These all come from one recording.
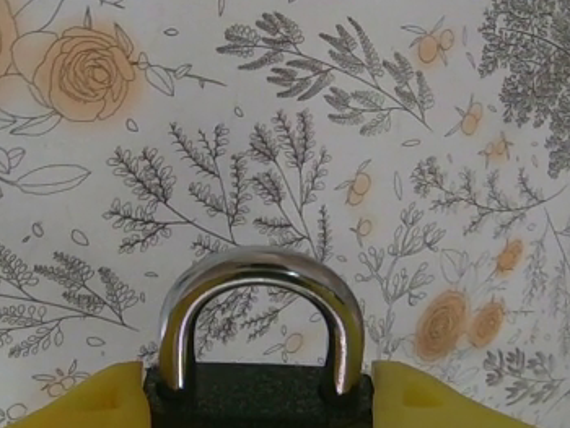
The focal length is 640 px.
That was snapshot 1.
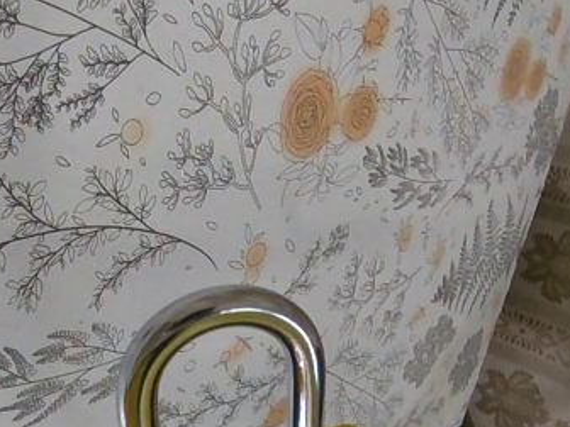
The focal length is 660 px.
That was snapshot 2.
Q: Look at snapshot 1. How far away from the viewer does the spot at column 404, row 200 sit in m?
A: The distance between the camera and the spot at column 404, row 200 comes out to 0.274 m.
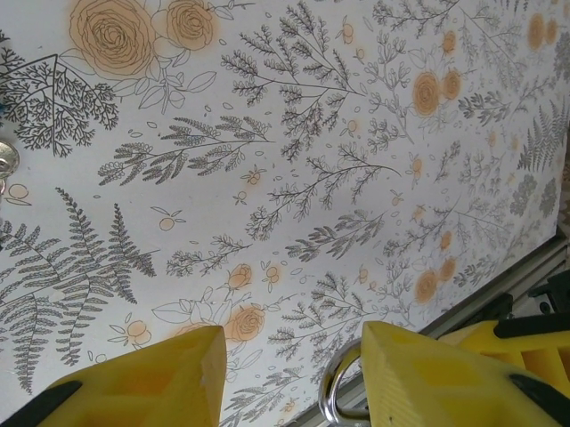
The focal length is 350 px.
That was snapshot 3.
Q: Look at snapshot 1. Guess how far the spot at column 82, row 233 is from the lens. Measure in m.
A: The distance from the camera to the spot at column 82, row 233 is 0.188 m.
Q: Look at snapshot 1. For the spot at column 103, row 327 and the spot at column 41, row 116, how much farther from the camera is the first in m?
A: Compared with the spot at column 41, row 116, the spot at column 103, row 327 is farther from the lens by 0.035 m.
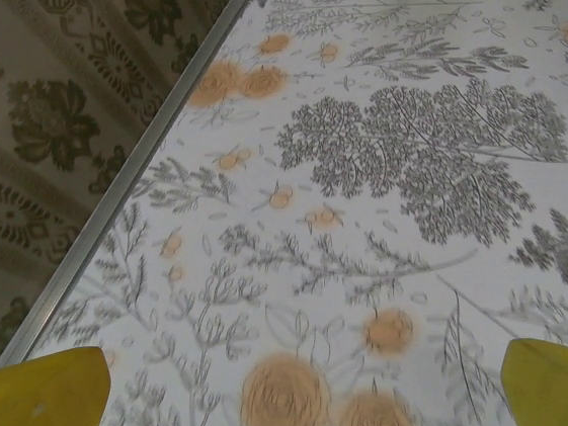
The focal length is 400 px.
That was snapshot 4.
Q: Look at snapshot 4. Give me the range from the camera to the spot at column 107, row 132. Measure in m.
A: The spot at column 107, row 132 lies at roughly 0.333 m from the camera.
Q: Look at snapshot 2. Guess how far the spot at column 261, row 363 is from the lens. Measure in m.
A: The z-distance from the camera to the spot at column 261, row 363 is 0.326 m.
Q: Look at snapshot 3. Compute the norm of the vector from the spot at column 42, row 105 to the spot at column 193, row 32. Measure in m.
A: distance from the spot at column 42, row 105 to the spot at column 193, row 32 is roughly 0.088 m
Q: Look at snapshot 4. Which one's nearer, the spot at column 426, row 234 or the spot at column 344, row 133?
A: Comparing the spot at column 426, row 234 and the spot at column 344, row 133, the smaller distance from the camera belongs to the spot at column 426, row 234.
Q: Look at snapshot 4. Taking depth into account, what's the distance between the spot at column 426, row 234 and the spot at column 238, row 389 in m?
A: The actual distance between the spot at column 426, row 234 and the spot at column 238, row 389 is close to 0.115 m.
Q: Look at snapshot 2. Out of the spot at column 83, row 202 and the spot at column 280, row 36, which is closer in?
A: Of the spot at column 280, row 36 and the spot at column 83, row 202, the one nearer the lens is the spot at column 83, row 202.
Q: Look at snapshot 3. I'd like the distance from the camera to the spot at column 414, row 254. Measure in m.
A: Along the camera's viewing axis, the spot at column 414, row 254 is 0.358 m out.
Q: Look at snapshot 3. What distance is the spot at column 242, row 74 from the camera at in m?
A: The estimated depth of the spot at column 242, row 74 from the camera is 0.218 m.
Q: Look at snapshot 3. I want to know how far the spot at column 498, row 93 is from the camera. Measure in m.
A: The picture puts the spot at column 498, row 93 at a depth of 0.389 m.
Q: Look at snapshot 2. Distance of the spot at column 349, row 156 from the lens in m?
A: From where the picture was taken, the spot at column 349, row 156 is about 0.332 m away.
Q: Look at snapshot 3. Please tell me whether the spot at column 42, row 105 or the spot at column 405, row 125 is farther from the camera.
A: Given the spot at column 42, row 105 and the spot at column 405, row 125, the farther one from the lens is the spot at column 405, row 125.
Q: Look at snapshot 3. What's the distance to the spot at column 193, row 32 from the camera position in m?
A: Seen from the camera, the spot at column 193, row 32 lies at a depth of 0.197 m.
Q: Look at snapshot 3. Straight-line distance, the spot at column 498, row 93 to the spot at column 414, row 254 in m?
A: The 3D distance between the spot at column 498, row 93 and the spot at column 414, row 254 comes to 0.212 m.
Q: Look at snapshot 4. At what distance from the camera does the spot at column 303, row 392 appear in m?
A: The distance between the camera and the spot at column 303, row 392 comes out to 0.171 m.
